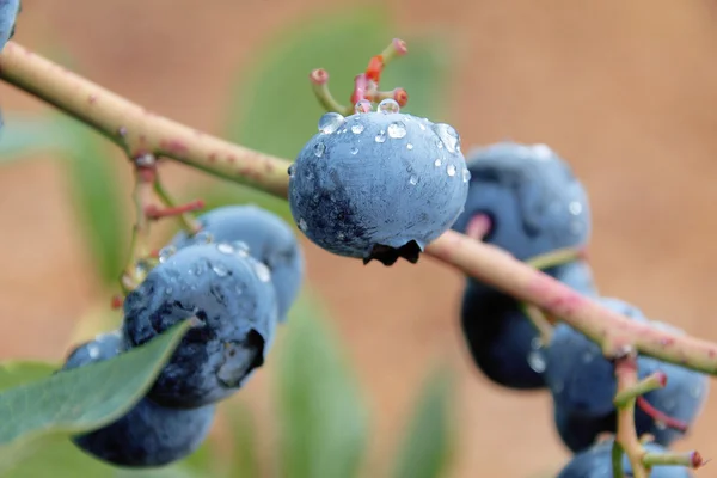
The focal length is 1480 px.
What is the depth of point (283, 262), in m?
0.155
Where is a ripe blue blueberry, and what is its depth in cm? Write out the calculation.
Position in the image: (378, 184)
Endpoints: (289, 201), (466, 170)
Size in pixels = √((466 − 289)² + (201 − 170)²) = 180 px
Real size ≈ 1.5 cm
Distance = focal length × real size / size in pixels = 1480 × 1.5 / 180 = 12.3 cm
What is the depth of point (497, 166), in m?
0.172
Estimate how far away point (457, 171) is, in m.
0.125
